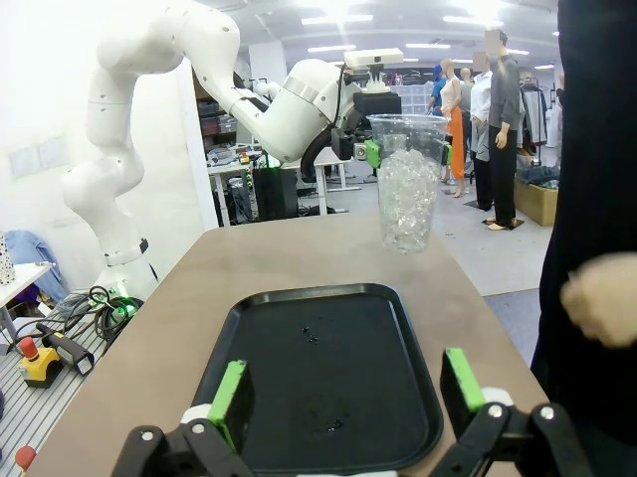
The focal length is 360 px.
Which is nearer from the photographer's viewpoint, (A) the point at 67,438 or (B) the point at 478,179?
(A) the point at 67,438

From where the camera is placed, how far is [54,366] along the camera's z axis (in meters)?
0.616

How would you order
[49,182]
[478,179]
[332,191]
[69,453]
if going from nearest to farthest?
1. [69,453]
2. [49,182]
3. [478,179]
4. [332,191]

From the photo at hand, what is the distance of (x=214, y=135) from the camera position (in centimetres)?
657.9

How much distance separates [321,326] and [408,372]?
147 mm

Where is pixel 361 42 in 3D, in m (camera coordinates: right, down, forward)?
(0.817, -3.441, 5.297)

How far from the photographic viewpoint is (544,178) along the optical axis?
304.4 cm

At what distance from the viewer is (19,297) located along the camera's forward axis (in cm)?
192.9

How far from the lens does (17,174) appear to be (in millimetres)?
1845

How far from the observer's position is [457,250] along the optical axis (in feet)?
9.249

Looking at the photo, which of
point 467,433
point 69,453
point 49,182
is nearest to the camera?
point 467,433

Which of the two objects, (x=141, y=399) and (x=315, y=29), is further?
(x=315, y=29)

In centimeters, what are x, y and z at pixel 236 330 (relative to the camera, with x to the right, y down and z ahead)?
(-10.9, 11.6, 50.6)

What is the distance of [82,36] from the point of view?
5.001 feet

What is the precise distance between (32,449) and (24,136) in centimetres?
230.5

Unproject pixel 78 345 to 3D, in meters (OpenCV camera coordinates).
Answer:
(-0.508, 0.207, 0.656)

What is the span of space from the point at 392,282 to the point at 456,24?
6.078 metres

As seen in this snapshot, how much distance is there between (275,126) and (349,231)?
1.163ft

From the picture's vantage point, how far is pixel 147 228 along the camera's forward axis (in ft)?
6.335

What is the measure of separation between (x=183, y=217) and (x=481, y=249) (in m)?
2.281

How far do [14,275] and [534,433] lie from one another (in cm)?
130.8

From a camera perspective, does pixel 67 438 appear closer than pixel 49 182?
Yes

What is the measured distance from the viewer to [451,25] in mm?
4849
